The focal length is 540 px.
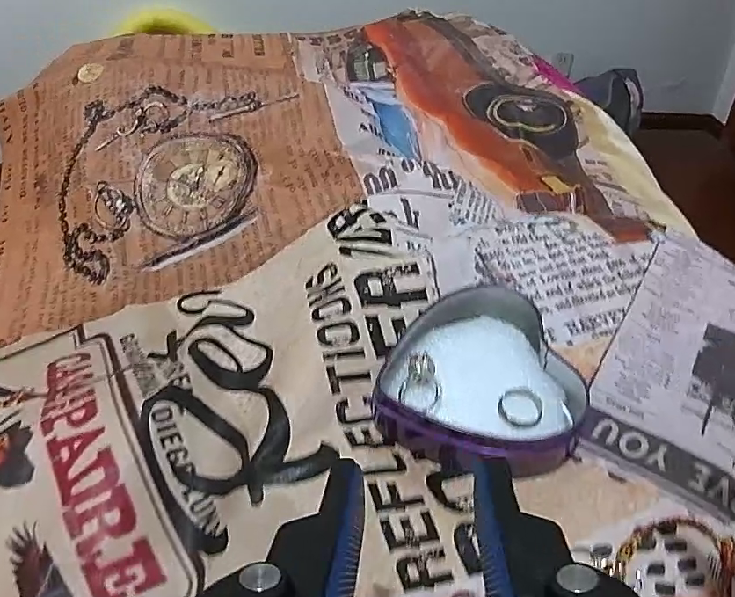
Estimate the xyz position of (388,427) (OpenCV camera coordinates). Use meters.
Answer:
(0.009, 0.061, 0.251)

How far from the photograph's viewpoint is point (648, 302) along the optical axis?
12.68 inches

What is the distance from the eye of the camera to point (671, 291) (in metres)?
0.329

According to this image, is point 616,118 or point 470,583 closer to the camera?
point 470,583

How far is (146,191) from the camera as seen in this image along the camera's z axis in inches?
20.04

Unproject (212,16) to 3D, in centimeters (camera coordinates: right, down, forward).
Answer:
(-40.9, -72.3, 121.3)

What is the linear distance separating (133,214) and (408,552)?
16.78 inches

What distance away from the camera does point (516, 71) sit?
69.2 cm

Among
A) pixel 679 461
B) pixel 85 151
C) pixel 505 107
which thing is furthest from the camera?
pixel 505 107

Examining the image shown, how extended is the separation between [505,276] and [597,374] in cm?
9.0

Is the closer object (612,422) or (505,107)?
(612,422)

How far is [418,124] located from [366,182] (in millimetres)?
167

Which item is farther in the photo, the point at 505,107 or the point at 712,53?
the point at 712,53

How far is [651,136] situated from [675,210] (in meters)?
1.493

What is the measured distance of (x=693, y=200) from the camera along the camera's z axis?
1.527 metres

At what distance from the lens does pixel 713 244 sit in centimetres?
137.5

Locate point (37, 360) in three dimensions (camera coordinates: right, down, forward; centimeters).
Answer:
(-26.9, 4.5, 37.7)

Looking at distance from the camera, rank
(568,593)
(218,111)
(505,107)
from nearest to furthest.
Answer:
(568,593) → (218,111) → (505,107)

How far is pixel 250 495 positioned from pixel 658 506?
193mm

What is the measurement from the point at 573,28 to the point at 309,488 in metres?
1.722

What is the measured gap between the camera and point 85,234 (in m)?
0.475

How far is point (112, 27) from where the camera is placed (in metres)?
1.137

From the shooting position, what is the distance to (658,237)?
0.373 metres
